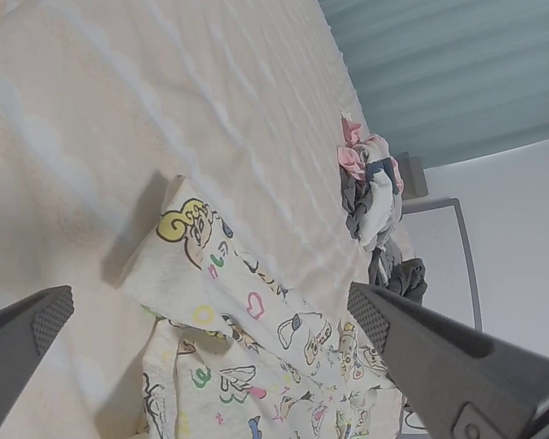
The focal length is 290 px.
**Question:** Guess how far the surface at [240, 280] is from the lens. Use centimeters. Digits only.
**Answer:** 20.8

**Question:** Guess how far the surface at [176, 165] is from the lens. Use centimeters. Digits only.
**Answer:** 20.1

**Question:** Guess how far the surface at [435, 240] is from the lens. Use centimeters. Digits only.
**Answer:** 191.1

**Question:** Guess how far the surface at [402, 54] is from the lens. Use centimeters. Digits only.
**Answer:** 136.7

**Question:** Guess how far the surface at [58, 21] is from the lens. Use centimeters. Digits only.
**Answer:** 11.7

